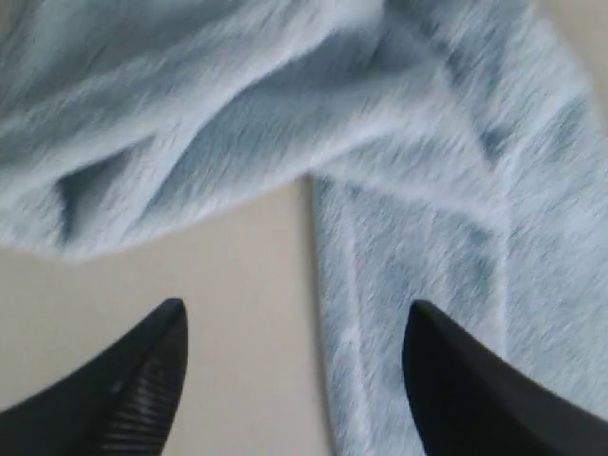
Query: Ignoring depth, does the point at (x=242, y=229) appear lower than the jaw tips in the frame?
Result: no
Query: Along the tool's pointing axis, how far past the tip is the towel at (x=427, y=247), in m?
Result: 0.143
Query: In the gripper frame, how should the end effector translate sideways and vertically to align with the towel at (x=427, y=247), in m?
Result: 0.074 right and 0.044 down
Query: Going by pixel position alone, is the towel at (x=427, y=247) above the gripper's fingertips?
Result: yes
